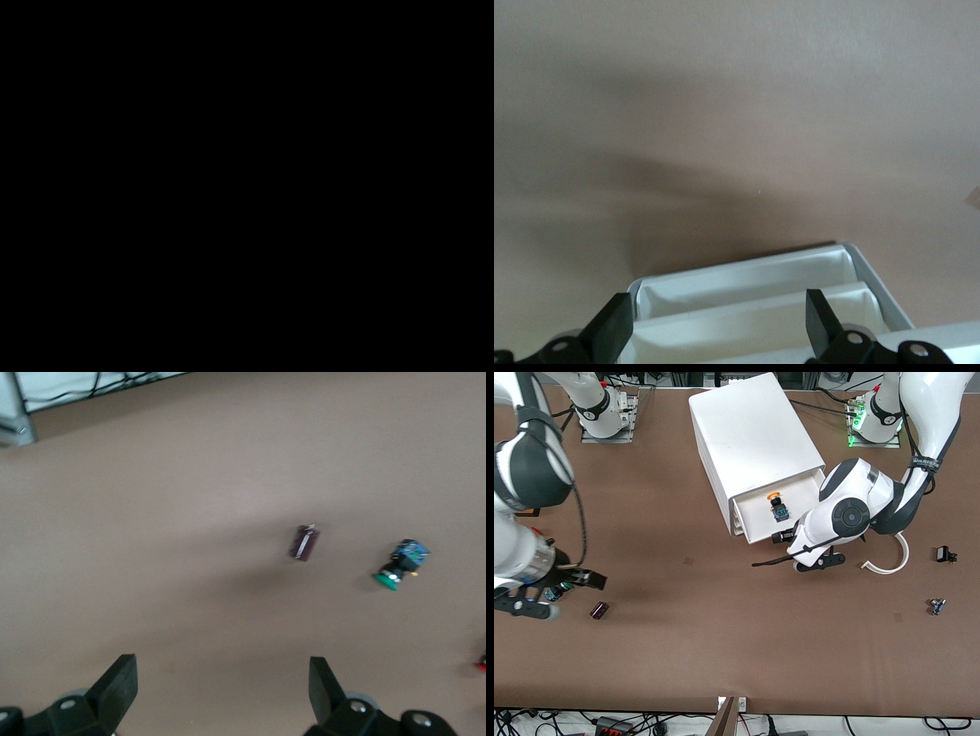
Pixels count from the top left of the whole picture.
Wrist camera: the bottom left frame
(1) Distance from the green-capped button at (399, 565) to the surface at (229, 513)?
Solution: Roughly 27.3 centimeters.
(2) what depth is the green-capped button at (399, 565) at
Solution: Roughly 44.1 centimeters.
(3) From the surface at (315, 550), how far is the surface at (334, 416)?
Solution: Roughly 20.4 centimeters.
(4) Where along the depth axis is the surface at (334, 416), counting from the camera?
Solution: Roughly 43.5 centimeters.
